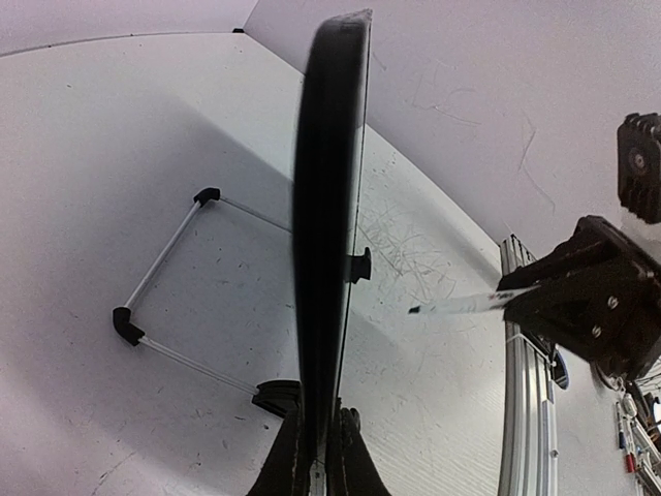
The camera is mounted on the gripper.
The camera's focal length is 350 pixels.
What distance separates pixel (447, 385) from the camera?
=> 318 mm
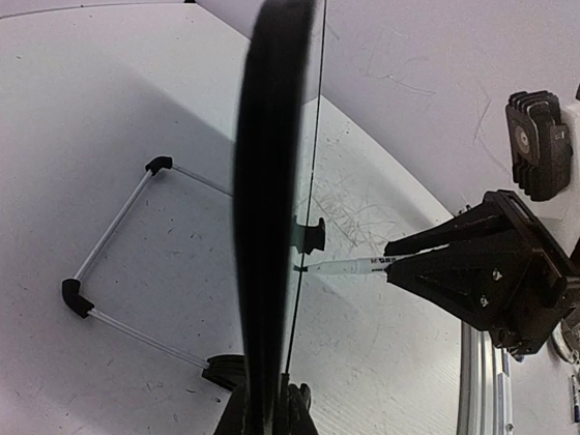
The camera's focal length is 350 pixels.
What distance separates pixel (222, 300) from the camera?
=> 252 mm
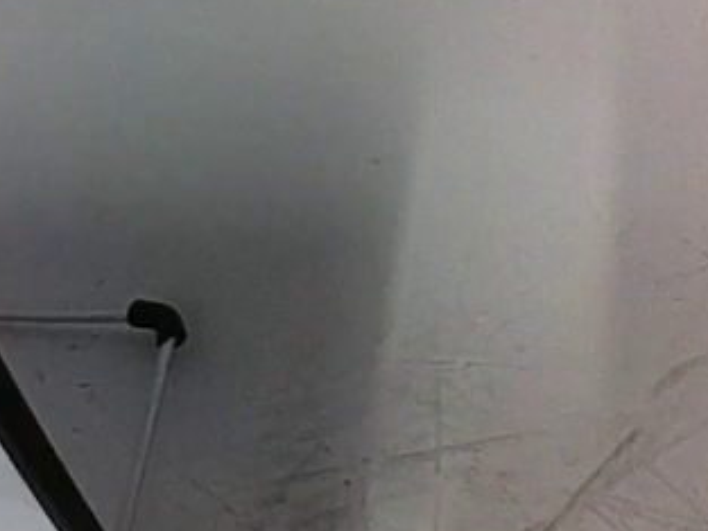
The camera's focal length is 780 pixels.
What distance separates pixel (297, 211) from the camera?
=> 295 mm
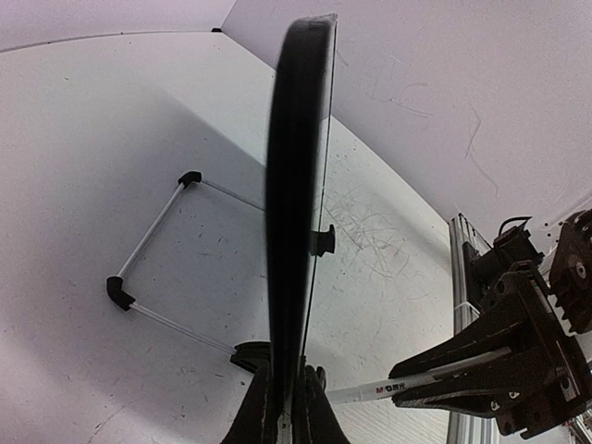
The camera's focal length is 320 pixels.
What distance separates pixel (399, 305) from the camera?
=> 364 mm
